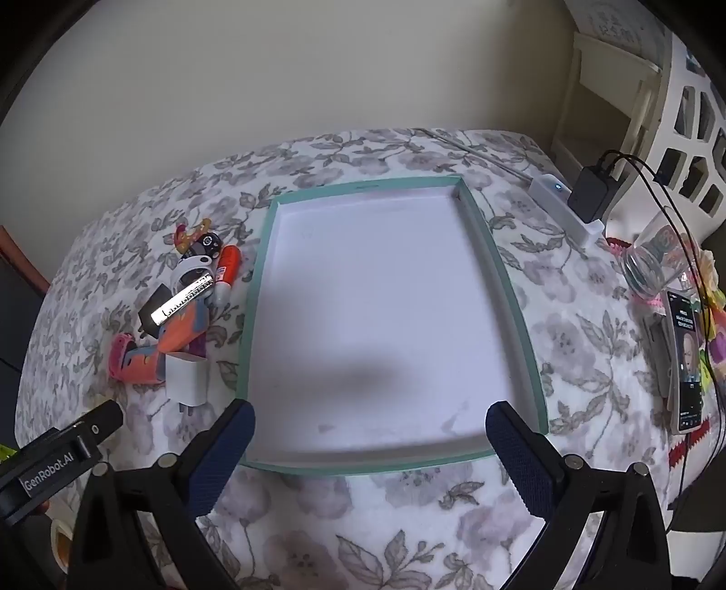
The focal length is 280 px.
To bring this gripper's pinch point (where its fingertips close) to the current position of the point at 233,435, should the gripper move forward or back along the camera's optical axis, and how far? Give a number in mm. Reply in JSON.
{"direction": "back", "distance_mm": 45}

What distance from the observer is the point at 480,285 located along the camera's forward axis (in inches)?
10.02

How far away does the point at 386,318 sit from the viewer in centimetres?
24.7

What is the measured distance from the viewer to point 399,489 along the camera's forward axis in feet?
0.59

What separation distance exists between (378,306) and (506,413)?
0.579ft

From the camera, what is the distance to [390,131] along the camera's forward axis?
422 mm

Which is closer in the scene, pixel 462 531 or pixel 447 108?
pixel 462 531

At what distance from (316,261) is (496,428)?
0.24 meters

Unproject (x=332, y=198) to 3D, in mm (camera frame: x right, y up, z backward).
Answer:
(-44, 148, -316)

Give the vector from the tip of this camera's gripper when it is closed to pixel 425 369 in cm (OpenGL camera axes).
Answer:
(4.5, -0.4, -9.4)

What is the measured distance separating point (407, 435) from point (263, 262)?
21.0cm

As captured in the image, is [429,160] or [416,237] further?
[429,160]

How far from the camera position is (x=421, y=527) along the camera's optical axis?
0.538 feet

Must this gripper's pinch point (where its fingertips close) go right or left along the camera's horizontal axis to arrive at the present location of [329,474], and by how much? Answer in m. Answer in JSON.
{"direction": "left", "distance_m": 0.027}

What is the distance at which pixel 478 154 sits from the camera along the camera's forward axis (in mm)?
368

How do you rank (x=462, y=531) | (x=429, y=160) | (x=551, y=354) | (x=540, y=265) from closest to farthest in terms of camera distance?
(x=462, y=531) → (x=551, y=354) → (x=540, y=265) → (x=429, y=160)

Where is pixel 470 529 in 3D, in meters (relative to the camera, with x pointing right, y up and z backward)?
(0.077, -0.159, -0.158)

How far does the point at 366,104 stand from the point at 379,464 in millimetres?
547

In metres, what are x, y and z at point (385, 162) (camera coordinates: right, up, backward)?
(0.025, 0.234, -0.369)

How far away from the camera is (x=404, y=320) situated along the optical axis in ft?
0.80

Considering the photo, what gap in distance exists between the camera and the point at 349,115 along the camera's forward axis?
419 millimetres

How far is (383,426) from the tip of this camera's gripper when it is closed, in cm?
8.9

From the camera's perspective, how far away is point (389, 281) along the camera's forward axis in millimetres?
266

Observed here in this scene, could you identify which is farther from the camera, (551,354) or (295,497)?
(551,354)

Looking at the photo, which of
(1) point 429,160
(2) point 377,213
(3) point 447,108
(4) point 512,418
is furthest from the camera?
(3) point 447,108

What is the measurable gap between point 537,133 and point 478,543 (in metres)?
0.69

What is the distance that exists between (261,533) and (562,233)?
457mm
